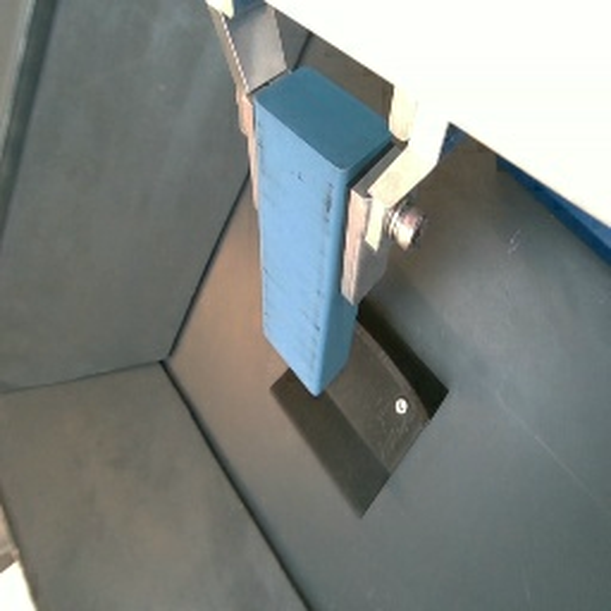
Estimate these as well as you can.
The depth offset of pixel column 70, row 304 relative to pixel column 521, row 519 is 14.7 cm.
Pixel column 457, row 576 has a depth from the camera of 31.3 cm.
Relative to the camera, pixel column 242, row 335 sits at a depth of 42.1 cm.
Pixel column 242, row 335 and pixel column 72, row 311 are 20.6 cm apart.
The distance from the camera to pixel column 134, row 289 is 43.8 cm.
Pixel column 101, row 581 lies at roughly 38.4 cm from the camera.
